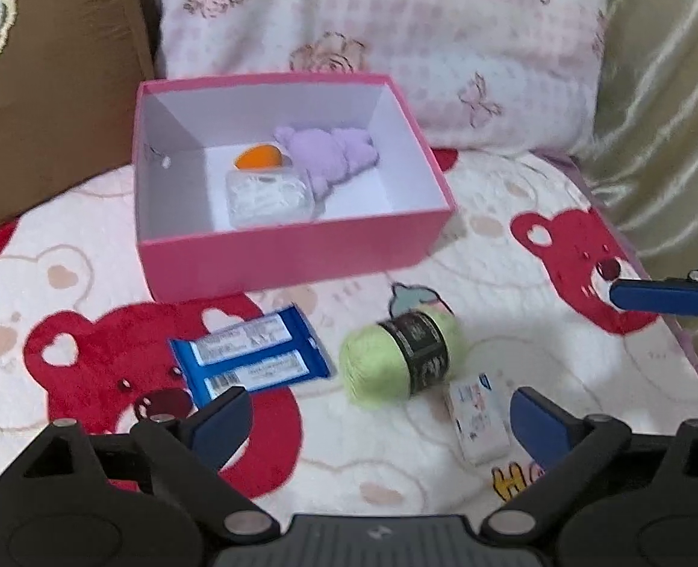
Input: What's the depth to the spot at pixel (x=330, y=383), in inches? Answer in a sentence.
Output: Seen from the camera, the spot at pixel (x=330, y=383) lies at a depth of 16.2 inches.
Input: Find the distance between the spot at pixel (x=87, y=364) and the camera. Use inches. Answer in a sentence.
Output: The spot at pixel (x=87, y=364) is at a depth of 14.2 inches.
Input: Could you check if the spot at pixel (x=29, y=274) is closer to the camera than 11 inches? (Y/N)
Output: N
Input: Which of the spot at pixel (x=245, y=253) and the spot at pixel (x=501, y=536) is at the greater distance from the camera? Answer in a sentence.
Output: Seen from the camera, of the spot at pixel (x=245, y=253) and the spot at pixel (x=501, y=536) the further one is the spot at pixel (x=245, y=253).
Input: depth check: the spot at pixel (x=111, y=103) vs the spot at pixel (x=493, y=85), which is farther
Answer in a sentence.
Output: Ranking the spot at pixel (x=111, y=103) and the spot at pixel (x=493, y=85) by depth, the farther comes out as the spot at pixel (x=493, y=85).
